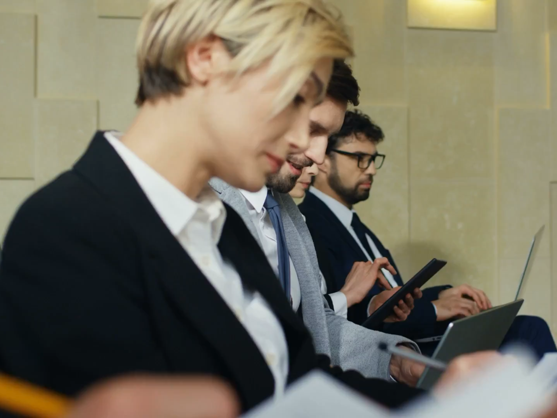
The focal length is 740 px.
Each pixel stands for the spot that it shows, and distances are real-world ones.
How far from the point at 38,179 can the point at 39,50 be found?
60 centimetres

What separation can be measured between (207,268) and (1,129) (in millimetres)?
2678

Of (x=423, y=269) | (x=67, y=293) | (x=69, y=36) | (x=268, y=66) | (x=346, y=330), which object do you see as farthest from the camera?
(x=69, y=36)

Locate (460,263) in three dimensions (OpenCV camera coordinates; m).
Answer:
(0.98, 0.29, 3.96)

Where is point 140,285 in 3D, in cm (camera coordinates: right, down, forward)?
(-17, 10, 93)

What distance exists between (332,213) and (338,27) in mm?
2038

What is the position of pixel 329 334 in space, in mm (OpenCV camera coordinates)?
(132, 322, 1908)

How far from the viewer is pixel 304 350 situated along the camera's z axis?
1148 millimetres

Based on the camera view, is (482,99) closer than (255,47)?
No

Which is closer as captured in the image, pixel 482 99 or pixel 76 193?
pixel 76 193

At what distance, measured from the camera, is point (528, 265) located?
2508mm

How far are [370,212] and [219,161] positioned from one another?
284 cm

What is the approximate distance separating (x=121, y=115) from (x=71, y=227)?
275 cm

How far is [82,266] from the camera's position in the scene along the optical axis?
87cm

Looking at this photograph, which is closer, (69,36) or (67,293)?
(67,293)

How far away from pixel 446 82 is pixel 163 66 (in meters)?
3.15

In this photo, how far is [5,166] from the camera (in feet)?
11.3

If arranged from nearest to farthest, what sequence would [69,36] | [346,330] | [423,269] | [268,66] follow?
[268,66] → [346,330] → [423,269] → [69,36]

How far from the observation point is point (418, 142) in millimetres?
3918

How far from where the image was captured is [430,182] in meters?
3.93

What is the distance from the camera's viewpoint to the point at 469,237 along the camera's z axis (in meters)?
3.97

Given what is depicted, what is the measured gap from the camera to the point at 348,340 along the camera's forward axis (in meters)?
1.87

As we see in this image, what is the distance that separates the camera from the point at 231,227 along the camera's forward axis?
3.99 ft
